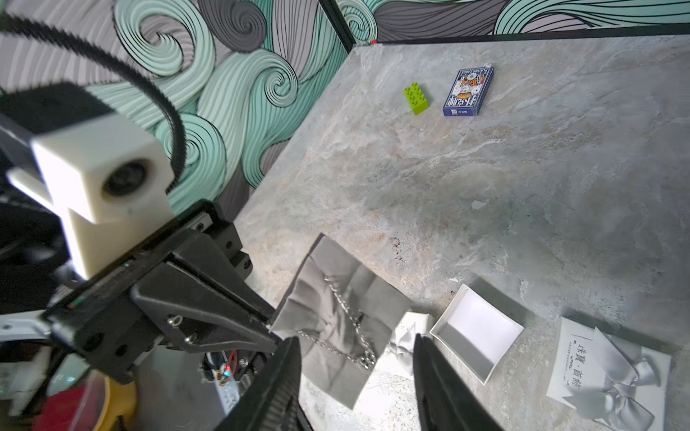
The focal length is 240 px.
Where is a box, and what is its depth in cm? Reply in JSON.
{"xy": [473, 328], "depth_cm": 30.8}
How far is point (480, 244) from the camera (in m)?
0.344
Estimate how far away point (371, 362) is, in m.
0.132
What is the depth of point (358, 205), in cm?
48.6
